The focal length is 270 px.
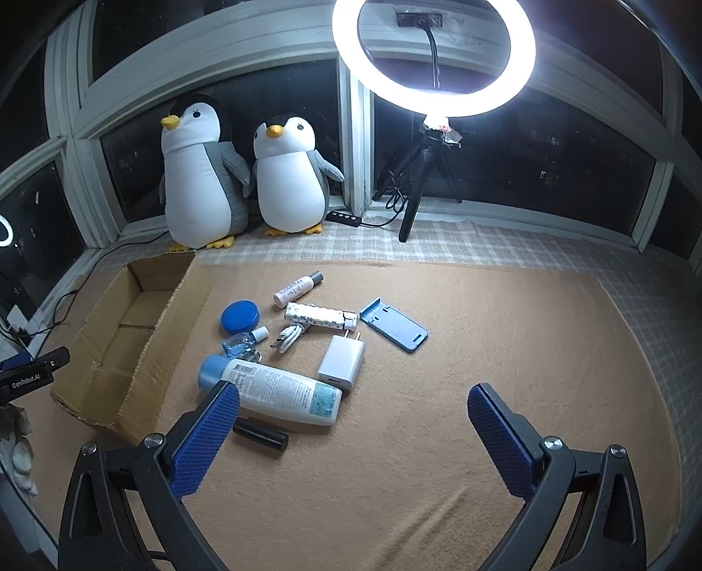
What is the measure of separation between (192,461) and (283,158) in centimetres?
41.9

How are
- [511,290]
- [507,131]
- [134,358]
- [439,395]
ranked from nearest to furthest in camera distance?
[439,395] → [134,358] → [511,290] → [507,131]

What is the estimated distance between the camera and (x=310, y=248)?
43.2 cm

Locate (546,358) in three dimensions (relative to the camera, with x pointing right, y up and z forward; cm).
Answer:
(23.8, -6.5, 26.6)

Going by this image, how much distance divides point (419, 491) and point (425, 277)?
0.275 metres

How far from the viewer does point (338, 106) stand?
1.302 ft

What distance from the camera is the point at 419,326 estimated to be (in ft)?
1.001

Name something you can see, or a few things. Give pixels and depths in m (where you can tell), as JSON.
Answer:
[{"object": "small clear bottle", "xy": [241, 345]}, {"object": "blue phone stand", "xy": [394, 324], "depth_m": 0.307}, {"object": "black cylinder", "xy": [260, 435], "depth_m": 0.208}, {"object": "pink tube", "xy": [297, 288], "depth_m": 0.338}, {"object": "white charger", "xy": [341, 363], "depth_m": 0.253}, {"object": "big white bottle", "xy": [272, 391], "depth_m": 0.227}]

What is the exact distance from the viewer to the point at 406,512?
171mm

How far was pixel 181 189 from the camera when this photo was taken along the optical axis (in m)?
0.372

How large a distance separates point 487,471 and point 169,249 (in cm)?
64.2

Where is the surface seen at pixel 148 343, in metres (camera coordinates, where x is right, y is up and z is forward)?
(-0.204, -0.039, 0.214)

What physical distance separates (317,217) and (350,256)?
10.3cm

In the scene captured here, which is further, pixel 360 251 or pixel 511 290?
pixel 360 251

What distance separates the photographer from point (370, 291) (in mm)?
353

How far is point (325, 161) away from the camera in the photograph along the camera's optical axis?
0.407m

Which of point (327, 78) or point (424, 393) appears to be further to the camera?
point (327, 78)

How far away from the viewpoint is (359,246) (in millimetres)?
432
